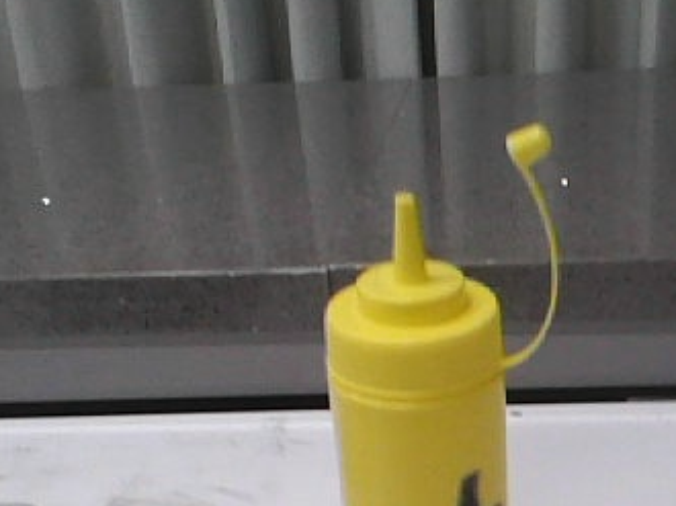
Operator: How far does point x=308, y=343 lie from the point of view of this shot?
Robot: 61.4 cm
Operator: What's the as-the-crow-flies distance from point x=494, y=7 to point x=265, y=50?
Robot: 25.6 cm
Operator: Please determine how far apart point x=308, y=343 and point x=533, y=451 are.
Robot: 15.3 cm
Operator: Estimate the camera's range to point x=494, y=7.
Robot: 107.8 cm
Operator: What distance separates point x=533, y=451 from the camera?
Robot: 54.7 cm
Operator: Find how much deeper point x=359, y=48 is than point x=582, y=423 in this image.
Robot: 53.0 cm
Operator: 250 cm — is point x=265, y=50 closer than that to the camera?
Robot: Yes
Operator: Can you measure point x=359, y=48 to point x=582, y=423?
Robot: 62.9 cm
